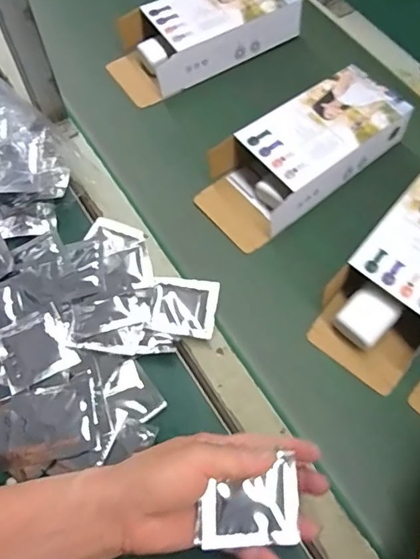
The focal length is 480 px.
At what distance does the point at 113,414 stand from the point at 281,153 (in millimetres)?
314

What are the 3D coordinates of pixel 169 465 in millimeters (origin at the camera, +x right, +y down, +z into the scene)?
(-27, 126, 330)

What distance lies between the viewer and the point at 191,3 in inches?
24.59

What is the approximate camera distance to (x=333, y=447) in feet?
1.882

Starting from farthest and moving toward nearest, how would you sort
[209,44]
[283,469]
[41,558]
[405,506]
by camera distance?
[209,44] → [405,506] → [283,469] → [41,558]

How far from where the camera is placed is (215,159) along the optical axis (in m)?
0.541

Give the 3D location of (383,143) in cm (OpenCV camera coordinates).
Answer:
(20.5, -16.1, 55.5)

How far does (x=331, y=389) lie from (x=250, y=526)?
0.286m

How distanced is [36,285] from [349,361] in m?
0.318

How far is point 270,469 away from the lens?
1.196 feet

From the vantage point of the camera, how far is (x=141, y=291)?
47.6cm

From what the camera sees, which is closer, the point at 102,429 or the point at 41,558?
the point at 41,558

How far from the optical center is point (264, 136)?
525 millimetres

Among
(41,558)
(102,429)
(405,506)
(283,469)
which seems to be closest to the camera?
(41,558)

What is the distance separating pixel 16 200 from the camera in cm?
50.6

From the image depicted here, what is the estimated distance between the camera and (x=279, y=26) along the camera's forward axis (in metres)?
0.637

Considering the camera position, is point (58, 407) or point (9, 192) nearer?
point (58, 407)

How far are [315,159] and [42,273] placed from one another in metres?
0.311

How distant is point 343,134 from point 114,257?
0.286 m

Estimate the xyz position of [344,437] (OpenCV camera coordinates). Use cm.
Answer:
(16.0, 18.8, 56.6)

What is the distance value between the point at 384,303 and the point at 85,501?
0.314 meters

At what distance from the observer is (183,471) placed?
32.9cm
